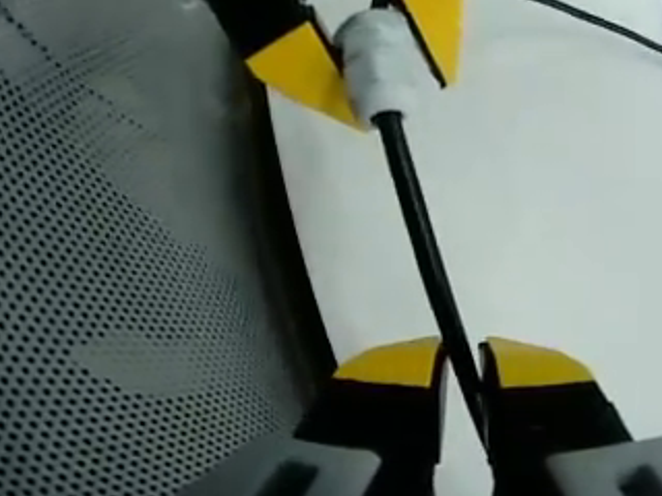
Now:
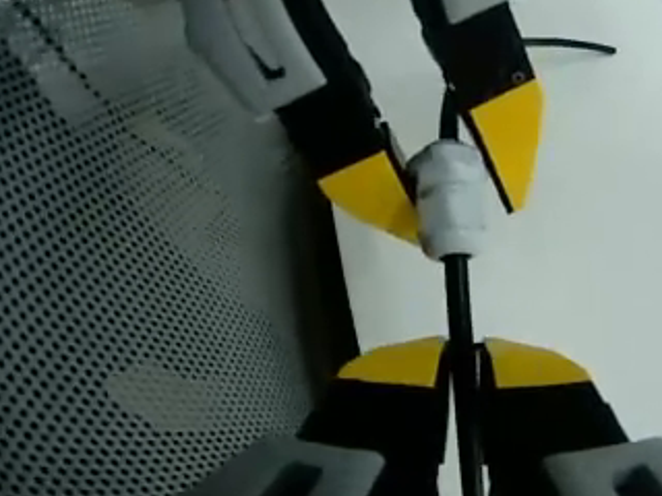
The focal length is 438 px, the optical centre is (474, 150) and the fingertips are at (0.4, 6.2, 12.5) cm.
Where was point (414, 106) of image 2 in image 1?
[347, 8]
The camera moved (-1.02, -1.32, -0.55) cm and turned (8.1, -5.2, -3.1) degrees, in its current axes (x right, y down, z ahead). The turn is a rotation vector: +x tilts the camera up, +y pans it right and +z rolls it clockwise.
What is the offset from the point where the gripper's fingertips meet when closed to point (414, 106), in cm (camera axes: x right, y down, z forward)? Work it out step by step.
Same point in image 1: (347, 8)
Lens distortion: too large to triangulate
Estimated depth: about 28.8 cm
Right of the camera = (x - centre x) * depth / focal length = (414 - 474) * 28.8 / 438 = -3.9 cm
Down from the camera = (y - centre y) * depth / focal length = (106 - 150) * 28.8 / 438 = -2.9 cm
Offset = (right, down, depth) - fingertips = (-3.9, -2.9, 28.8) - (0.4, 6.2, 12.5) = (-4.3, -9.1, 16.3) cm
If I closed now, would that point be between the fingertips? no
